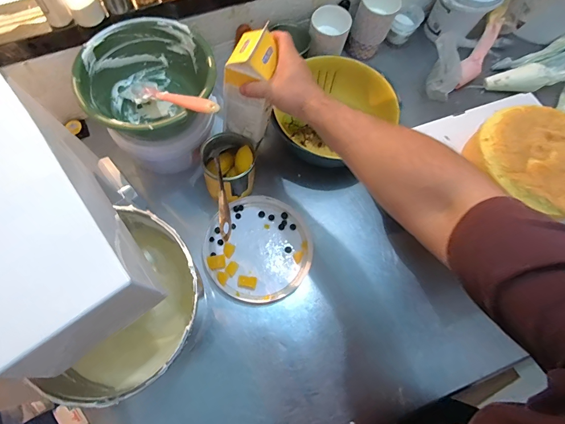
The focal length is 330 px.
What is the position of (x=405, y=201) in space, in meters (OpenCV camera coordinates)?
(0.133, -0.012, 0.378)

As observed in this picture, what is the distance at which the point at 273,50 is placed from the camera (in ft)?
1.550

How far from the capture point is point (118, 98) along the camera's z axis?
58.8 cm

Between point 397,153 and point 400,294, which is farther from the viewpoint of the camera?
point 400,294

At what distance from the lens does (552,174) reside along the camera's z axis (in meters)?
0.505

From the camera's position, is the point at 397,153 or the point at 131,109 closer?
the point at 397,153

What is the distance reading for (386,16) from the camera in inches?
28.53

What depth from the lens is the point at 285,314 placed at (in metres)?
0.590

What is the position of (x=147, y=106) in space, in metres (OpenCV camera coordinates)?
(-0.259, -0.201, 0.599)

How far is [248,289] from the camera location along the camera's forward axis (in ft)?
1.967

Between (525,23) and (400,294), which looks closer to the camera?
(400,294)

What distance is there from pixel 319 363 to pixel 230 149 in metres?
0.413

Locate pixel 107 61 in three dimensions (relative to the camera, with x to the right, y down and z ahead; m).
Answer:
(-0.323, -0.277, 0.569)

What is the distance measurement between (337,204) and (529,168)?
1.007ft

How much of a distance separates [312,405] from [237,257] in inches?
10.93

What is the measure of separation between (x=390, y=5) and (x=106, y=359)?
867 mm

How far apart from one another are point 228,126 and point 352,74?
0.312m

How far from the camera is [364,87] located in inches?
28.59

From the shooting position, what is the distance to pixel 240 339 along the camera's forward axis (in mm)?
565

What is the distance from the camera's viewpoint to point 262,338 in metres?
0.571

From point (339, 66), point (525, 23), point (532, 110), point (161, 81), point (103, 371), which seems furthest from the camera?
point (525, 23)

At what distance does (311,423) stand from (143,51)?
0.716 m

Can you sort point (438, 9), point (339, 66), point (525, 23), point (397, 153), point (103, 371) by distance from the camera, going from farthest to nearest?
point (525, 23), point (438, 9), point (339, 66), point (103, 371), point (397, 153)
